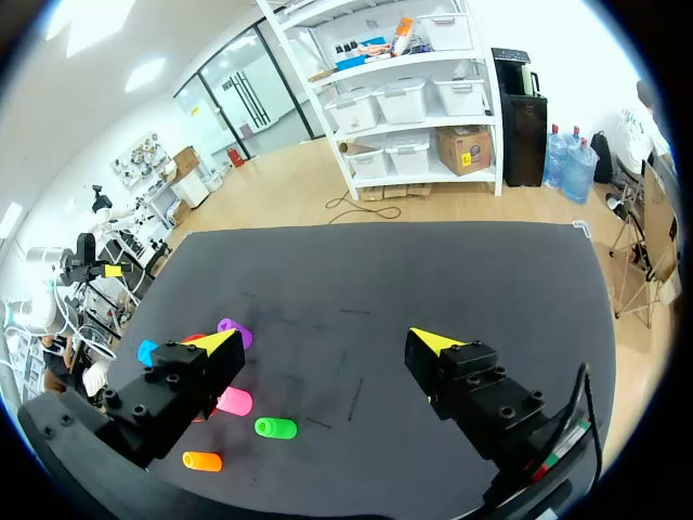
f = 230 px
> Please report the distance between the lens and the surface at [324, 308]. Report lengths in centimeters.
Depth: 34.0 cm.
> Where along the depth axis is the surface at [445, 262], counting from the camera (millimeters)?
309 mm from the camera.
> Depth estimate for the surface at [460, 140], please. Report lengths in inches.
It's roughly 43.3 in from the lens.
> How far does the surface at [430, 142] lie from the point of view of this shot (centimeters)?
141.5 cm or so.
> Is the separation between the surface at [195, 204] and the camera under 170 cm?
No.
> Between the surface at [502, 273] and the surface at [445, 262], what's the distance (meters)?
Close to 0.091 m.
